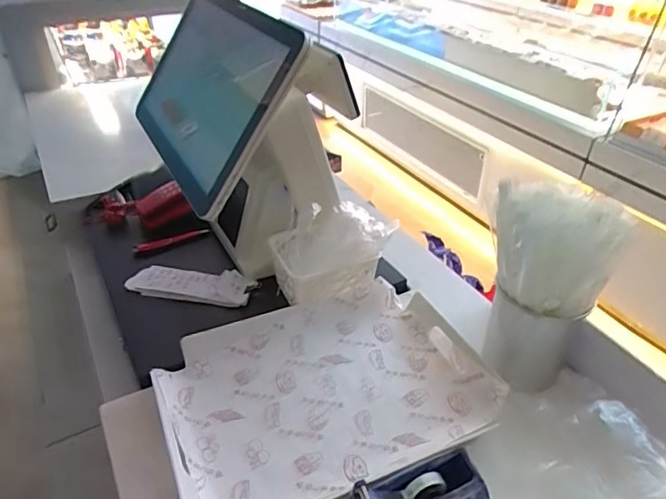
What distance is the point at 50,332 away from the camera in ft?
6.113

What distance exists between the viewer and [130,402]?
627 mm

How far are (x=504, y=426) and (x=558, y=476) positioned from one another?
0.243 ft

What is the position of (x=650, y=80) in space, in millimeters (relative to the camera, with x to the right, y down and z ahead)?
(1100, -586, 1784)

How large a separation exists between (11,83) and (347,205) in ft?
4.282

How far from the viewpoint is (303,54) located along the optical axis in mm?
574

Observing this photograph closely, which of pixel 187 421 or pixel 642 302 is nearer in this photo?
pixel 187 421

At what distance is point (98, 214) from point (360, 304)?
534mm

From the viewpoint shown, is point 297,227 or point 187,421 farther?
point 297,227

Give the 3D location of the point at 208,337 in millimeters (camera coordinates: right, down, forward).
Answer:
(-163, 115, 677)

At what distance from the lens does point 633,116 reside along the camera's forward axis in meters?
1.866

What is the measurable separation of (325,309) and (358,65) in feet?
6.957

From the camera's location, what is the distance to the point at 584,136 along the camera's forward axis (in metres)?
1.863

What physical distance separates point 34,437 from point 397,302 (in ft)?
4.393

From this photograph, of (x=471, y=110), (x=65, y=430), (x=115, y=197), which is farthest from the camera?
(x=471, y=110)

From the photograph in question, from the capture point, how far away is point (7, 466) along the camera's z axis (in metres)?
1.501

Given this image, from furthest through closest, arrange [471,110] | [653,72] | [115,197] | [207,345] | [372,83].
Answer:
[372,83], [471,110], [653,72], [115,197], [207,345]

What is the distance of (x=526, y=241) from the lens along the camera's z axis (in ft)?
1.811

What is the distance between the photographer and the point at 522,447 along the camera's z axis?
1.899 ft

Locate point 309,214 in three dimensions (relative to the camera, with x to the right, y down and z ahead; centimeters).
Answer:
(-3.4, -5.0, 74.6)

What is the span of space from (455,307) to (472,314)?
0.106 feet

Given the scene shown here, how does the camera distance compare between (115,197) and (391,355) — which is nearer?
(391,355)

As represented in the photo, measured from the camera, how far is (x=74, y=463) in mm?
1472
